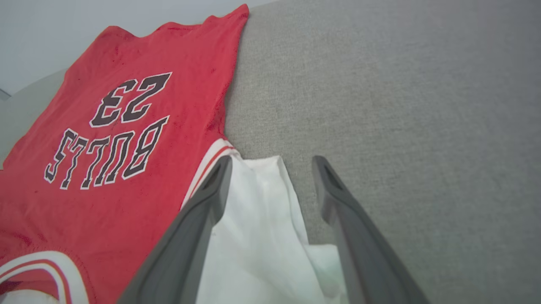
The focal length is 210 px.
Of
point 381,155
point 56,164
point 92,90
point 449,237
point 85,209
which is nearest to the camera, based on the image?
point 449,237

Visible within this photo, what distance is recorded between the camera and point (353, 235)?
6.8 centimetres

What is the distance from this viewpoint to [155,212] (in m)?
0.17

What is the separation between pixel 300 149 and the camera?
16.8 centimetres

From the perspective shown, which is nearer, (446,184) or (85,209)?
(446,184)

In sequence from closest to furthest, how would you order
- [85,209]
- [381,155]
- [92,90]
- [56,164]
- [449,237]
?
[449,237], [381,155], [85,209], [56,164], [92,90]

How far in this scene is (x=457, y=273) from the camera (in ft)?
0.36

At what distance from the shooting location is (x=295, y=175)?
158 mm

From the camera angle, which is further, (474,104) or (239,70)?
(239,70)

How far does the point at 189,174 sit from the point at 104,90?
0.773ft

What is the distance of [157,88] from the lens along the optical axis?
25.9 centimetres

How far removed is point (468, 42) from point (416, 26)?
0.05 metres

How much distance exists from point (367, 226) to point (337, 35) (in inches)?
9.24

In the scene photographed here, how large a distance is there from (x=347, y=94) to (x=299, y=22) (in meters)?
0.15

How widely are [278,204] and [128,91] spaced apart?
261mm

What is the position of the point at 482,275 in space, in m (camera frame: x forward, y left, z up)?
(0.106, -0.116, -0.070)

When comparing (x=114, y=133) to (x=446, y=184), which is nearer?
(x=446, y=184)

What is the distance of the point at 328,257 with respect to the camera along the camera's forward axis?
0.407 feet

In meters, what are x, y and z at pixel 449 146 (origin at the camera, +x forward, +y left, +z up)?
(0.143, -0.128, 0.002)

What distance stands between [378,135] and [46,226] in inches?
12.67

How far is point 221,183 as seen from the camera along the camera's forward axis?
89mm

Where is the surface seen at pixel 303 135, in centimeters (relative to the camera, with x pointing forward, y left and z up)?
(17.3, -2.8, 1.2)

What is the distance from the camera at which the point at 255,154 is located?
0.571 feet
